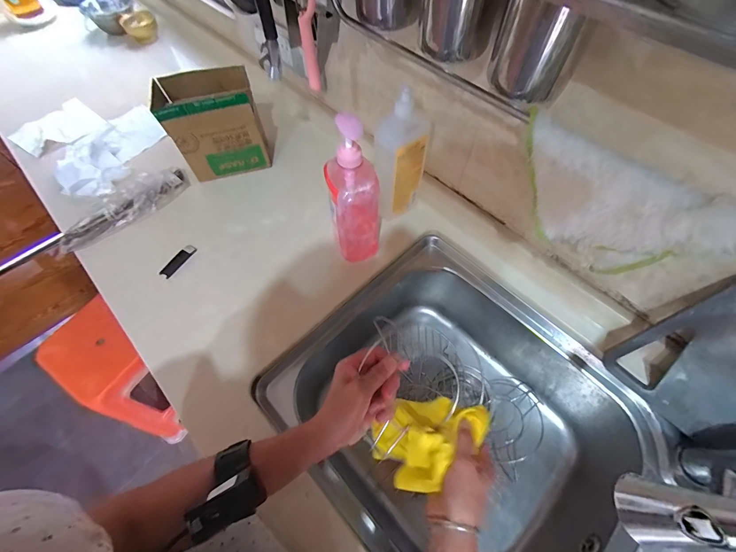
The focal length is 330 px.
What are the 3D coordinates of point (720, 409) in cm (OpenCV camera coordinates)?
(46.6, 17.6, 43.1)

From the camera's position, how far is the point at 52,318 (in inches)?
49.99

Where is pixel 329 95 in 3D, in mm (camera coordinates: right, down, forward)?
(-83, -391, 705)

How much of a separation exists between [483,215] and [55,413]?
1.58 m

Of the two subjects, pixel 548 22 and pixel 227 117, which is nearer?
pixel 548 22

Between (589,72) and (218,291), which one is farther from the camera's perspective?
(218,291)

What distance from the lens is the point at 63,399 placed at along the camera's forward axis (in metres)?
1.18

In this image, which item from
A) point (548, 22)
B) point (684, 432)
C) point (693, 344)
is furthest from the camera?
point (684, 432)

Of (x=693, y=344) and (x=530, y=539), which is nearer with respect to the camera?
(x=693, y=344)

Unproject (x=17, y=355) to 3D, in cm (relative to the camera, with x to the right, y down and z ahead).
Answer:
(-137.0, 31.2, 127.4)

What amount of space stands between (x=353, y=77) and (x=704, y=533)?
73.3 centimetres

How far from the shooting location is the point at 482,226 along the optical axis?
609 millimetres

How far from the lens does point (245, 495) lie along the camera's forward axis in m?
0.31

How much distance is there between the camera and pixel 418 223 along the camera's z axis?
65.0 cm

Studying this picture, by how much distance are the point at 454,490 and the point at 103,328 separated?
105.4 centimetres

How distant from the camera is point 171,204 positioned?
681mm

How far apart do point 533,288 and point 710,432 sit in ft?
0.97

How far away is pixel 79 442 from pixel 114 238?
3.298ft

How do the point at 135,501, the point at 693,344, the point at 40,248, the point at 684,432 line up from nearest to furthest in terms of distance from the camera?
the point at 135,501 < the point at 693,344 < the point at 684,432 < the point at 40,248

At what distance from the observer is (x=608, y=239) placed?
1.062ft

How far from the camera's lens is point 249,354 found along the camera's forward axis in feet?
1.74

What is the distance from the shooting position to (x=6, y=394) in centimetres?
121.9

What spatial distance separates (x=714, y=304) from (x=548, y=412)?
0.35m
